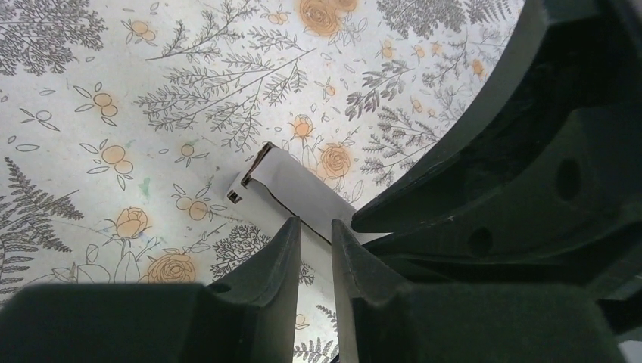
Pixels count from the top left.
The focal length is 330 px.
For this image, determine the depth of pixel (135, 81). Report lengths in cm.

21.6

I'd like to know which is nearer the camera: pixel (213, 95) or pixel (83, 248).

pixel (83, 248)

How far from pixel (82, 88) is pixel (507, 121)? Report lengths in cm.

23.4

quick check: pixel (507, 121) or pixel (227, 207) closer to cam?

pixel (507, 121)

